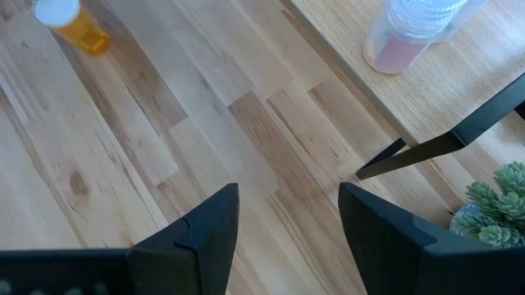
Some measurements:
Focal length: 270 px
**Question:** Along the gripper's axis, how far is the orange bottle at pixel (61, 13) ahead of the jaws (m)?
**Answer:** 0.224m

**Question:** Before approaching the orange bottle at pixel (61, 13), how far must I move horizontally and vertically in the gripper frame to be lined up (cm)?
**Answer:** left 23.6cm / up 9.2cm

